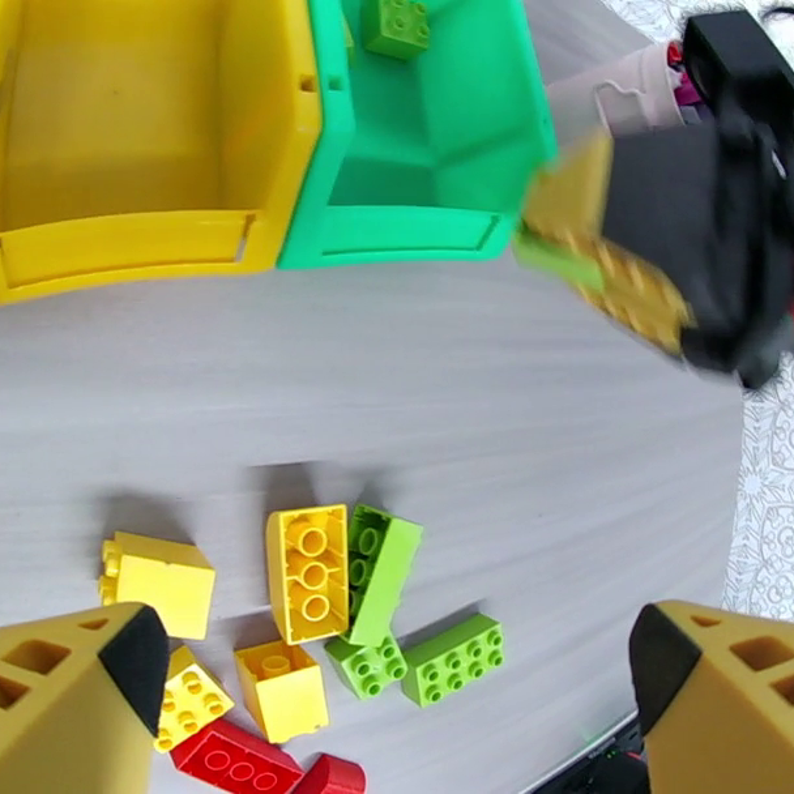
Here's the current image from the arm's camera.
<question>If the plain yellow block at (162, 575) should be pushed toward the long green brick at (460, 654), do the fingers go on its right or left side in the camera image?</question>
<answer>Left</answer>
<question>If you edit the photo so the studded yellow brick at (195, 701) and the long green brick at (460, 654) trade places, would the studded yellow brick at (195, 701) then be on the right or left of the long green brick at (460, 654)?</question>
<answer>Right</answer>
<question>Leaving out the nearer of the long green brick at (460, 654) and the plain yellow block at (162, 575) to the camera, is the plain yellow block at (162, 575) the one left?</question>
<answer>No</answer>
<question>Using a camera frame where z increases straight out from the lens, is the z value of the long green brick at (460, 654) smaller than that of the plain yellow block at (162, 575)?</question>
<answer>No</answer>
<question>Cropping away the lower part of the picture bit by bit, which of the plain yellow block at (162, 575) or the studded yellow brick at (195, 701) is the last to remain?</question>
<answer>The plain yellow block</answer>
